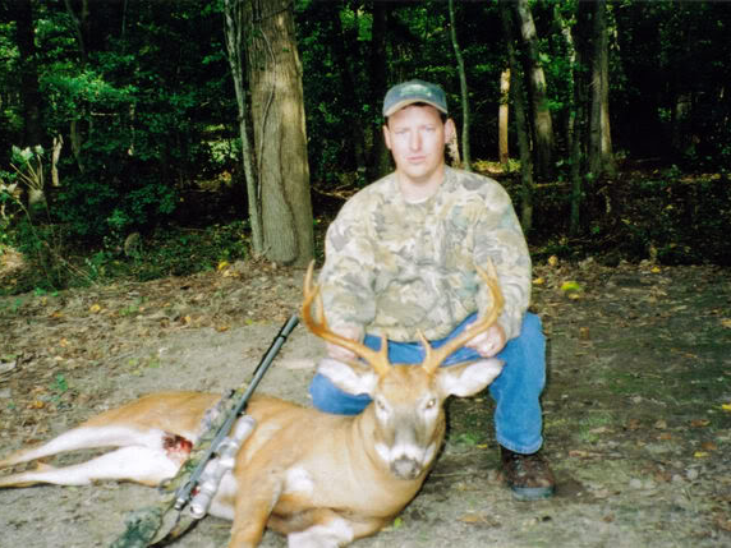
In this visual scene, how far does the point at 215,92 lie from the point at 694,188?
7896mm

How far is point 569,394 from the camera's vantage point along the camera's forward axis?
435 cm

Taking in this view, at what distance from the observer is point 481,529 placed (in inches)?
120

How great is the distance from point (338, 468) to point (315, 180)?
1180 cm

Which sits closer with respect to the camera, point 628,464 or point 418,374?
point 418,374

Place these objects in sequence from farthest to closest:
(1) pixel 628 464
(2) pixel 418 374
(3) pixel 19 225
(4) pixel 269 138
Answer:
(3) pixel 19 225, (4) pixel 269 138, (1) pixel 628 464, (2) pixel 418 374

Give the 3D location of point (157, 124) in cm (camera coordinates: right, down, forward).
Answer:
(-312, -224, 963)

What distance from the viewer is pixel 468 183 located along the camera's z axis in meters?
3.51

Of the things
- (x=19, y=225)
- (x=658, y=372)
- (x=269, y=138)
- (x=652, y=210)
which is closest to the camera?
(x=658, y=372)

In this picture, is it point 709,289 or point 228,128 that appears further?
point 228,128

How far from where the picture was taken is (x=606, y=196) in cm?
909

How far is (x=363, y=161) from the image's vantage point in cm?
1416

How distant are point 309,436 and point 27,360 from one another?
3.34 meters

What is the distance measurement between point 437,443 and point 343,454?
45cm

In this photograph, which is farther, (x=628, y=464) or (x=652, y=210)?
(x=652, y=210)

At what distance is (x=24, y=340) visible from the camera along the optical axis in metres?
5.74

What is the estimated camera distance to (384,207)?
360cm

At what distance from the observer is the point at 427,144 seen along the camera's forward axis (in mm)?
3432

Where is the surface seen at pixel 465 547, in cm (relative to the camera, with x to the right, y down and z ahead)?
(46, 125, 294)

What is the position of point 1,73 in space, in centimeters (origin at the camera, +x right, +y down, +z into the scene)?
(-793, -438, 1400)

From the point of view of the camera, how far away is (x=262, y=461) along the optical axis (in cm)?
315

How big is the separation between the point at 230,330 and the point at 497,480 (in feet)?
10.5

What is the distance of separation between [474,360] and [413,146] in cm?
121
